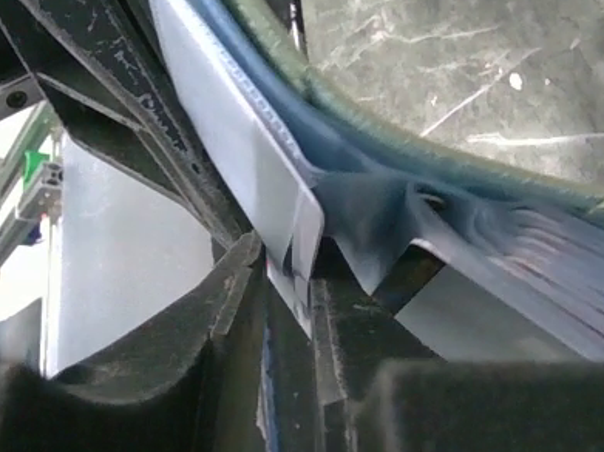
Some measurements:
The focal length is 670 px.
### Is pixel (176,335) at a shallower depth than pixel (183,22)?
yes

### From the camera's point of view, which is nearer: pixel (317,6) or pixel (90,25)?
pixel (90,25)

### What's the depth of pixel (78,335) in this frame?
70.4 cm

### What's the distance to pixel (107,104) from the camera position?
16.4 cm

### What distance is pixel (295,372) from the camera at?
37.4 cm

